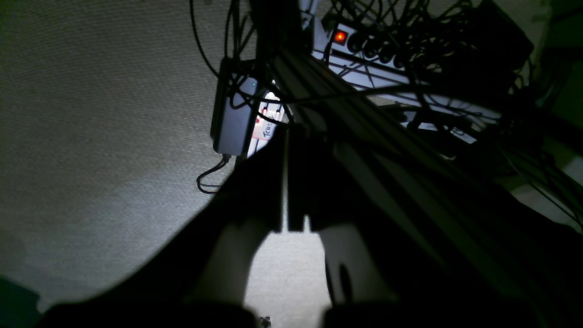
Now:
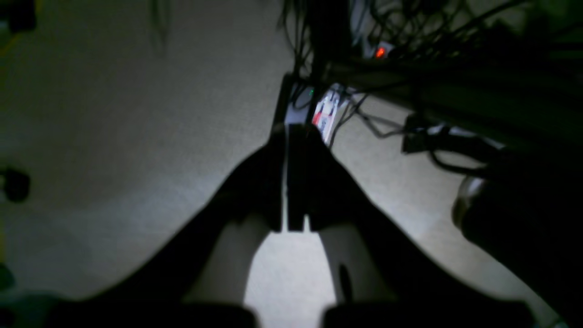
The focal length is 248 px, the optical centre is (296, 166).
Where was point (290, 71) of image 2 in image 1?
[229, 55]
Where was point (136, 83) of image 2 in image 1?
[28, 67]
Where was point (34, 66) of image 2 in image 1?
out of view
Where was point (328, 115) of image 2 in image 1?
[275, 113]
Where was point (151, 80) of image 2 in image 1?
[48, 63]
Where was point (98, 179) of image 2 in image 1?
[8, 177]
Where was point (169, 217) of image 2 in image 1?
[102, 216]
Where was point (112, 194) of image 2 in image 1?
[28, 193]
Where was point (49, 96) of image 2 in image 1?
out of view
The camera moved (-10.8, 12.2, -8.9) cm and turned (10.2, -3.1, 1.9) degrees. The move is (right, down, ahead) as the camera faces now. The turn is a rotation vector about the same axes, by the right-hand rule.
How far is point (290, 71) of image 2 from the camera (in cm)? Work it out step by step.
In image 1: (229, 55)
Lens distortion: small
With the camera's turn undone = (229, 55) rotated by (-10.2, 3.1, -1.9) degrees = (244, 107)
Disparity in x = 244 - 290 = -46 px
Pixels from centre = 244 - 296 = -52 px
Depth = (focal length * move right - pixels from centre * move ahead) / disparity = (248 * (-10.8) - (-52) * (-8.9)) / (-46) = (-2678.4 - 462.8) / (-46) = -3141.2 / (-46) = 68.3 cm
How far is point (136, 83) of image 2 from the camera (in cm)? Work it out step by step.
In image 1: (28, 67)
Lens distortion: too large to triangulate
Estimated depth: about 62.9 cm
